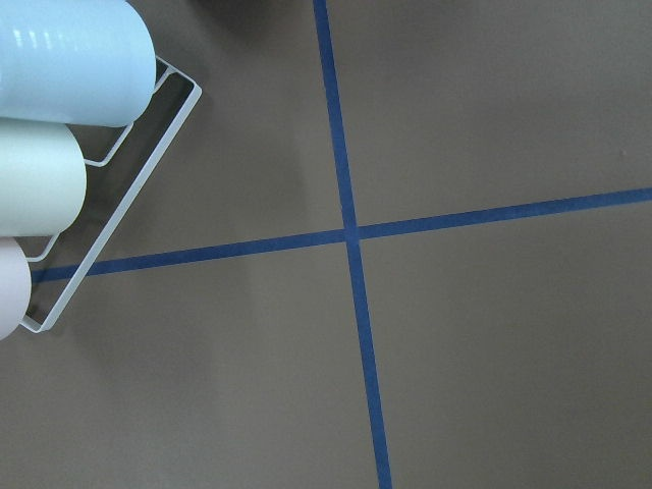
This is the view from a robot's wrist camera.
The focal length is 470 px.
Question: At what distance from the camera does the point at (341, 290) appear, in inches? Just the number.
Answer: 14.1

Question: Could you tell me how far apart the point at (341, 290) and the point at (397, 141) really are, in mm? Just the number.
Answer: 121

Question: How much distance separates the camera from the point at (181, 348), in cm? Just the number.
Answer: 36.6

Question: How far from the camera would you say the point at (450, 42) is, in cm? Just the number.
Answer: 35.4

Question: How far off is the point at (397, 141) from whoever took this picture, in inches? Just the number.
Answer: 14.0

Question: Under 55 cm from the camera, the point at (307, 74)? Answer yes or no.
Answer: Yes.

